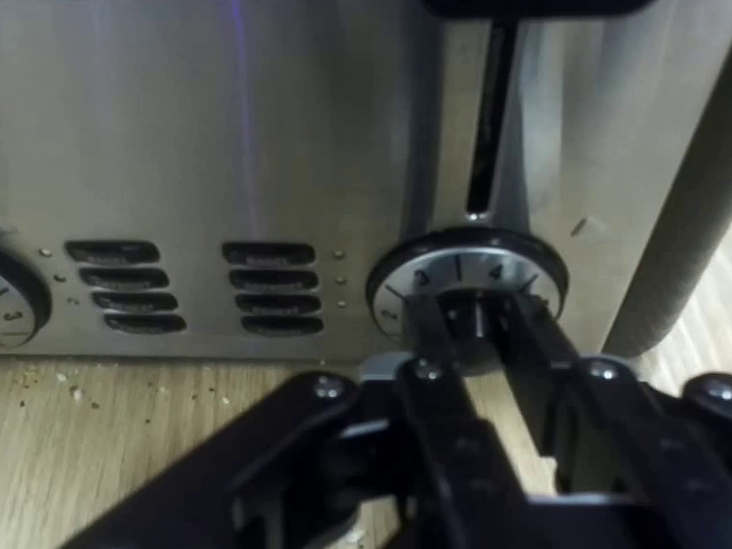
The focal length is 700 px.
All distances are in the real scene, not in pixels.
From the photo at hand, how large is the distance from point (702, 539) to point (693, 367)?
156 mm

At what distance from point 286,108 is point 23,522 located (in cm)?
14.4

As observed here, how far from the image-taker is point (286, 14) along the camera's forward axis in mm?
119

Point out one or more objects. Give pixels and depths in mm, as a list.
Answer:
- numerals (422, 278): 166 mm

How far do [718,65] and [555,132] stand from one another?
0.03 metres

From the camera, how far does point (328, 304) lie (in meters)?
0.19

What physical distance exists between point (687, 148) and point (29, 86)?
0.423ft

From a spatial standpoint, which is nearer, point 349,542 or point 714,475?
point 714,475

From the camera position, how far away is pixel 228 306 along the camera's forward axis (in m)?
0.19

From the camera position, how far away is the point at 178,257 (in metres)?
0.17

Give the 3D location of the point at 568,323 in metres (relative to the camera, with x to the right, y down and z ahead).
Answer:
(0.053, 0.013, 0.186)

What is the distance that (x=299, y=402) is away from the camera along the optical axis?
116mm

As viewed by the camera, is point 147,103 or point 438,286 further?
point 438,286

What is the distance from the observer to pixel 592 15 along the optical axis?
0.09 metres

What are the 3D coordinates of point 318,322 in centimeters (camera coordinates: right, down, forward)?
(-1.3, 1.3, 19.6)

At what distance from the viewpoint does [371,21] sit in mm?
119

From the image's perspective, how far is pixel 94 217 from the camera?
0.538 feet

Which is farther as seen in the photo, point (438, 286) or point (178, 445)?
point (178, 445)
